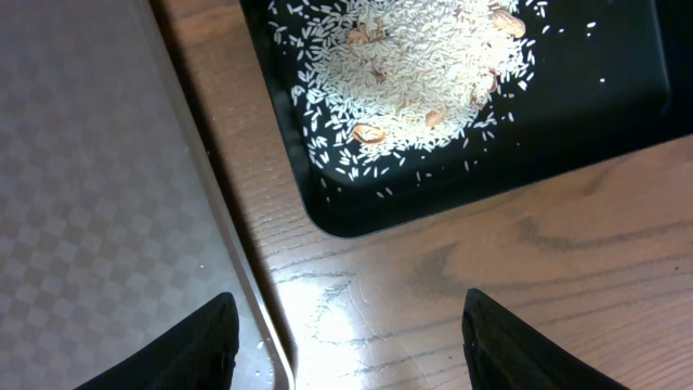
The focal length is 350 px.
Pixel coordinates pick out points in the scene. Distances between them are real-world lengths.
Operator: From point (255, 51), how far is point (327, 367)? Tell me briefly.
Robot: From point (255, 51) to point (327, 367) it is 22.0 centimetres.
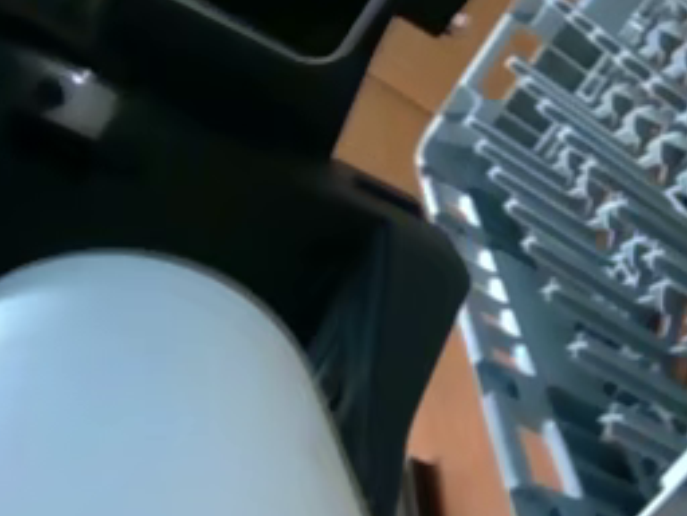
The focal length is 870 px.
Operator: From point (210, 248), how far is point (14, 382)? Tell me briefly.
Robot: From point (210, 248) to point (14, 382) it is 7.7 centimetres.
